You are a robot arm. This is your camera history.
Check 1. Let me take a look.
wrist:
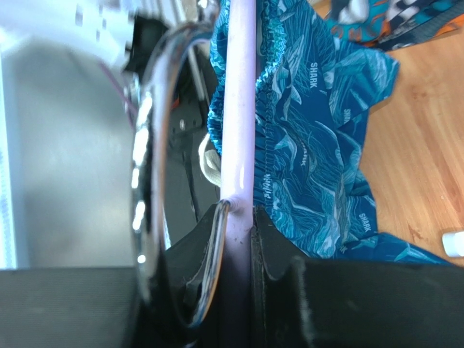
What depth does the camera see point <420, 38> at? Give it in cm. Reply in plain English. The camera is separated from point <420, 38> by 44.5 centimeters.
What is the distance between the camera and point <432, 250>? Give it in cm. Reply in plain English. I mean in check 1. Measured from the camera, point <432, 250> is 40.5 centimeters away.
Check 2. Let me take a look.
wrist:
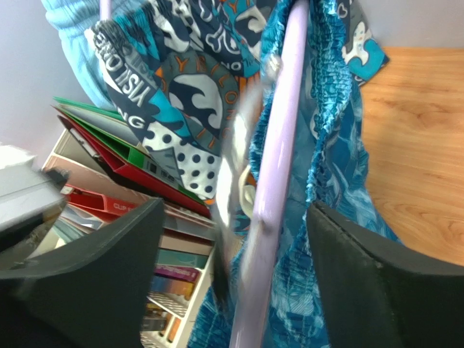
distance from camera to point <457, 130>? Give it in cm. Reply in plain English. The camera sees point <457, 130> at a depth of 51.0 centimeters.
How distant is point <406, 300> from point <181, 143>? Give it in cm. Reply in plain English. The estimated distance from point <406, 300> to point <181, 143> is 29.6 centimeters.
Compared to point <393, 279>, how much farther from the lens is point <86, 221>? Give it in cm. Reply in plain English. How much farther point <86, 221> is than point <393, 279> from the camera: 29.8 centimeters.
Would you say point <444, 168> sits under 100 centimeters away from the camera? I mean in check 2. yes
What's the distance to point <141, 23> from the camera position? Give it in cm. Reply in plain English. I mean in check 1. Point <141, 23> is at a depth of 42.1 centimeters.
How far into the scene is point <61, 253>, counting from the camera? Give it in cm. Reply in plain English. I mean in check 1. Measured from the camera, point <61, 253> is 59.1 centimeters away.
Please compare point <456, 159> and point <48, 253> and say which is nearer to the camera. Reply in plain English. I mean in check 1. Point <456, 159> and point <48, 253> differ in depth, and the closer of them is point <456, 159>.
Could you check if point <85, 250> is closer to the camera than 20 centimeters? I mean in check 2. yes
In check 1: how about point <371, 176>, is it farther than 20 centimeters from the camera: yes
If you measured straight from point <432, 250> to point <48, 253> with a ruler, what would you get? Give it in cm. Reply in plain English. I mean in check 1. Taking depth into account, point <432, 250> and point <48, 253> are 65.1 centimeters apart.
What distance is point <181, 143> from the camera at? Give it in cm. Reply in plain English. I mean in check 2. From the lens, point <181, 143> is about 33.9 centimeters away.
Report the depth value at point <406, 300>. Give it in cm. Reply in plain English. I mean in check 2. The distance from the camera to point <406, 300> comes out to 6.3 centimeters.
